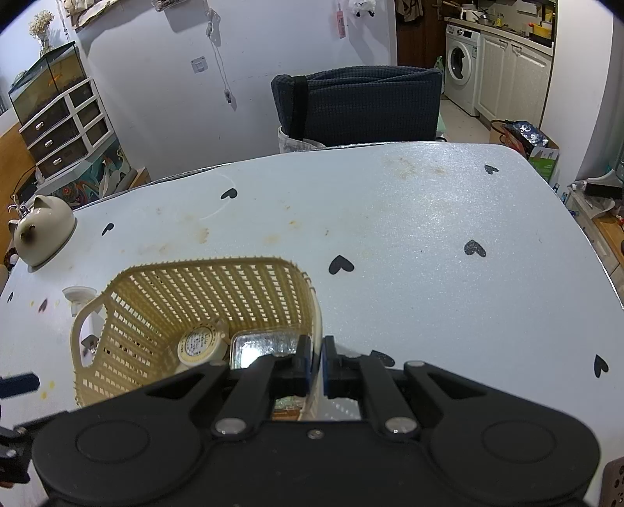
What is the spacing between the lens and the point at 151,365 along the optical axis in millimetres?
253

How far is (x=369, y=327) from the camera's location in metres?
0.268

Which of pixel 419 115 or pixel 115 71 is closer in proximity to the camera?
pixel 419 115

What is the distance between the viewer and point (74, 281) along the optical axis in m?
0.369

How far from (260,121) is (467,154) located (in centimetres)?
82.4

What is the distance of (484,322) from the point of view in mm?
251

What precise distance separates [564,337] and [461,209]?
21.2cm

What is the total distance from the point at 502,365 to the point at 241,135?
112.2 cm

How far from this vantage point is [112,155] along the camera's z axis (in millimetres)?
929

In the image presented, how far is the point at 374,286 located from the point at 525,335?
170 mm

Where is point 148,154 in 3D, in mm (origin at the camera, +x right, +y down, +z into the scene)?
(-746, -511, 1045)

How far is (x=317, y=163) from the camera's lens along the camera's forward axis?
1.465 ft

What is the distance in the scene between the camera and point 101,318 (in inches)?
11.86

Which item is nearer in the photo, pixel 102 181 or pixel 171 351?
pixel 171 351

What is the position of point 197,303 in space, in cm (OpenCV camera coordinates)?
(-10.8, 2.9, 24.5)

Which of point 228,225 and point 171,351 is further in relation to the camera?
point 228,225

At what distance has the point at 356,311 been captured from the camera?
28.0cm

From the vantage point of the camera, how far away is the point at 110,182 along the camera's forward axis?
3.035 ft

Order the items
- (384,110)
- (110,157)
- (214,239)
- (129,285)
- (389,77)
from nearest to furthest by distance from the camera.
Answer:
(129,285)
(214,239)
(389,77)
(384,110)
(110,157)

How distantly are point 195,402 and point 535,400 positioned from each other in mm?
280

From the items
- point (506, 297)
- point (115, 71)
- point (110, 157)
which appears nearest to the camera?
point (506, 297)

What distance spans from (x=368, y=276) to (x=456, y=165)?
0.869 feet

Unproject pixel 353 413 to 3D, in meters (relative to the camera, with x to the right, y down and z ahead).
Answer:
(0.027, 0.109, 0.203)
